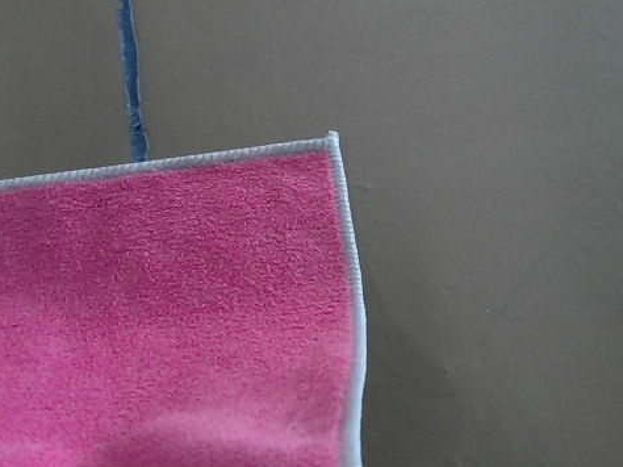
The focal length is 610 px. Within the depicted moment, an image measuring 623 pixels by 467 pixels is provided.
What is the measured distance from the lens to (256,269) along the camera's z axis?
270mm

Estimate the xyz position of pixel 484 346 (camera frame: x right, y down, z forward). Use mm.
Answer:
(79, 52, 279)

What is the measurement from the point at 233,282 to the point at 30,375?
9.3 centimetres

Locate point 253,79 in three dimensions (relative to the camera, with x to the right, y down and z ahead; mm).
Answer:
(-30, -78, 307)

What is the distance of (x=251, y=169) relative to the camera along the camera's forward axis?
295mm

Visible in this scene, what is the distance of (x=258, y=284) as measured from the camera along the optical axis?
26.7cm

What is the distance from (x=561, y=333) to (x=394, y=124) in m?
0.125

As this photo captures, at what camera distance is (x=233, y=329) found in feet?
0.852

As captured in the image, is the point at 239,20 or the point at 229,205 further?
the point at 239,20

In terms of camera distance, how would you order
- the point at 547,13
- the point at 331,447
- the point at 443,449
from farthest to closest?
1. the point at 547,13
2. the point at 443,449
3. the point at 331,447

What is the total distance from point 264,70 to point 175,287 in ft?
0.390

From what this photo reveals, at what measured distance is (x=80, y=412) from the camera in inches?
9.72

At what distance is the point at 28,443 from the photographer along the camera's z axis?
23.9cm

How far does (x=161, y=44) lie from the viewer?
0.314 m

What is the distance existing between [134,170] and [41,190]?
0.047 metres

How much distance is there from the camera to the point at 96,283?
10.83 inches

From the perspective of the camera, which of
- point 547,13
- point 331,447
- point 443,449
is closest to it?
point 331,447

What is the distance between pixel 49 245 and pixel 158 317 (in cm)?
6.7

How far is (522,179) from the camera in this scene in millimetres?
289

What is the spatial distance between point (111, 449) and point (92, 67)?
0.191 meters

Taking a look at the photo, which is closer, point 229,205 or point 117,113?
point 229,205

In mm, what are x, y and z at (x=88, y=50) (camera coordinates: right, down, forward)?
(-117, -96, 317)

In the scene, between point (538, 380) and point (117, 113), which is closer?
point (538, 380)
